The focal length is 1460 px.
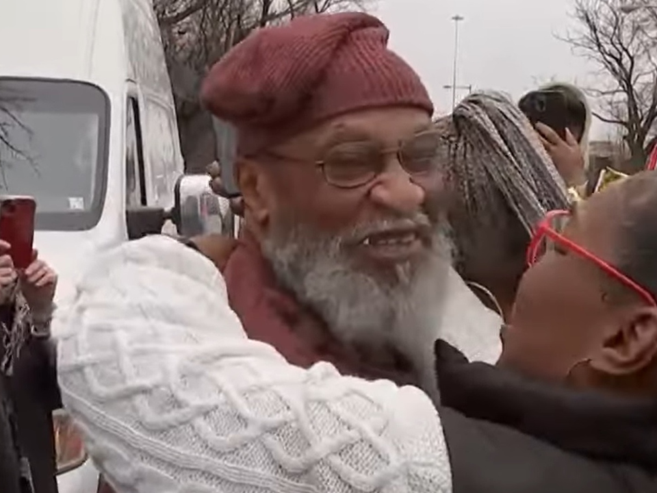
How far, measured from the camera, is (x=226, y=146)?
7.21ft

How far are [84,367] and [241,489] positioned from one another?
0.73ft

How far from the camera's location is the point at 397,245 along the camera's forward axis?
1.89m

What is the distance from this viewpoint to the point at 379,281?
6.22 ft

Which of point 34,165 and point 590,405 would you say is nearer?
point 590,405

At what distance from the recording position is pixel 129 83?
8.04 metres

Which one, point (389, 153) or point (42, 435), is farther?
point (42, 435)

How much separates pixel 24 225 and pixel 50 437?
2.32 feet

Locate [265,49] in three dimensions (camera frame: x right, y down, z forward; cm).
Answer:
(-8, -25, 183)

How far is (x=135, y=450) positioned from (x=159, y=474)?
4 centimetres

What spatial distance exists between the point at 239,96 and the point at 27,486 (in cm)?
201

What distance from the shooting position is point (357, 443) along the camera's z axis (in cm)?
134

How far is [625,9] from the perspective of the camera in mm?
34080

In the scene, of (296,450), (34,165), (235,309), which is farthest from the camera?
(34,165)

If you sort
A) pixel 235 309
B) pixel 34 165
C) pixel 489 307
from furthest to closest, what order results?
pixel 34 165 > pixel 489 307 > pixel 235 309

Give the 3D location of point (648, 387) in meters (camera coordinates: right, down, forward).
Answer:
(0.32, 0.14, 1.45)

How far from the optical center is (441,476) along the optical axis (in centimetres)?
134

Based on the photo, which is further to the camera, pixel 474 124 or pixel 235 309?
pixel 474 124

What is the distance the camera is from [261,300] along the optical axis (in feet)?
6.12

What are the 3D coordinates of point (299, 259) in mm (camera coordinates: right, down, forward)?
(-37, 16, 1876)

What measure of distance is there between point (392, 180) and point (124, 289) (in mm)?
493

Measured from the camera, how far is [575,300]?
148cm

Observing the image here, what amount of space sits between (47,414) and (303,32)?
259cm
